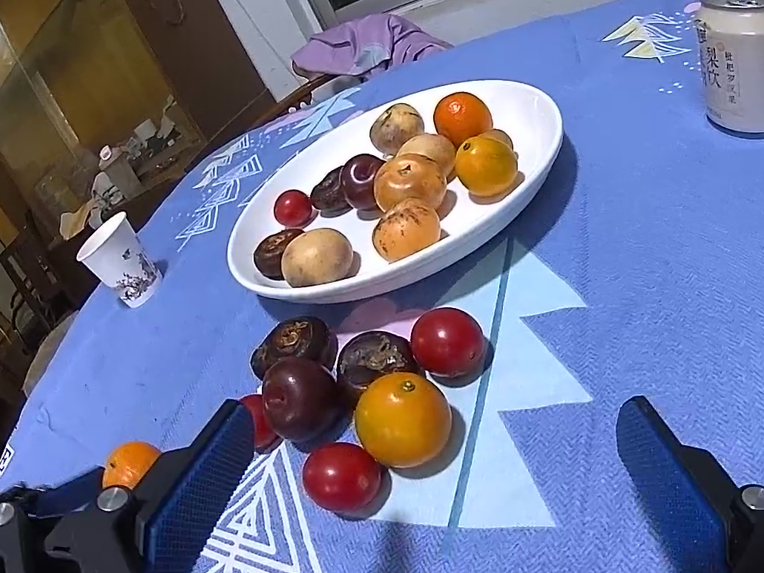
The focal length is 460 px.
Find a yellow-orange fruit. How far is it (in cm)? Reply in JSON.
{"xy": [402, 420], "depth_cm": 16.1}
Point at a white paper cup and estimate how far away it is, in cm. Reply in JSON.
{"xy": [121, 257], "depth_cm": 37.7}
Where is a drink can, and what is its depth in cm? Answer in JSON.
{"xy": [743, 62], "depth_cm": 21.1}
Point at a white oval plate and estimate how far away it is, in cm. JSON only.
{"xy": [538, 116], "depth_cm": 30.1}
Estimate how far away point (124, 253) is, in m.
0.379
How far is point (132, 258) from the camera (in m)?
0.389
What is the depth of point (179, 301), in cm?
37.1
